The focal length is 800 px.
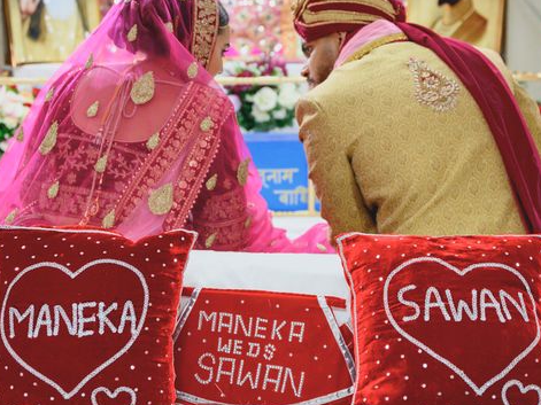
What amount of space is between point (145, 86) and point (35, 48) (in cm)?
455

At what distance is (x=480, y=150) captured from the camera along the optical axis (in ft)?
5.98

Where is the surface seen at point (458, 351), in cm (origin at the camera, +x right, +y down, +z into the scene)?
(33, 26, 141)

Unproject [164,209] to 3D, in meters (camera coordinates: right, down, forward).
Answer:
(-0.27, 0.02, 2.02)

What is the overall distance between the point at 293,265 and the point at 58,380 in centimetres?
64

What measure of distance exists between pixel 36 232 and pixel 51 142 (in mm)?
544

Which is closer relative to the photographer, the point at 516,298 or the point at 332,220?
the point at 516,298

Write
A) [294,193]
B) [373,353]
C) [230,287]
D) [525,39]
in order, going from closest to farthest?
[373,353] < [230,287] < [294,193] < [525,39]

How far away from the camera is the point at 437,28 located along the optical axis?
20.8 feet

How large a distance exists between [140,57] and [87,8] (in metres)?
4.38

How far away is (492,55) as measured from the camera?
2.05 meters

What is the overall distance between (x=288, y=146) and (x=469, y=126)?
225cm

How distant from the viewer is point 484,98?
6.05 ft

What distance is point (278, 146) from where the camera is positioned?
4046 millimetres

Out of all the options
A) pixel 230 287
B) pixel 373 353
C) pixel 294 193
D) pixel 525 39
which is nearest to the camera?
pixel 373 353

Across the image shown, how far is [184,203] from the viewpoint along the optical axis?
2.06 m

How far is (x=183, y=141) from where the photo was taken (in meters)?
2.08

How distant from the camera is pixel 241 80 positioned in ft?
13.6

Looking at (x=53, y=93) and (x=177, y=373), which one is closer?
(x=177, y=373)

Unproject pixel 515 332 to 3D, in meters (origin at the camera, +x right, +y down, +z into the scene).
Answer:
(0.44, 0.23, 1.44)

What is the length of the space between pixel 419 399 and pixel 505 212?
1.99ft

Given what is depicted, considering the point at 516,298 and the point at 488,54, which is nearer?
the point at 516,298

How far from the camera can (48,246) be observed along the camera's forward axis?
5.06 feet
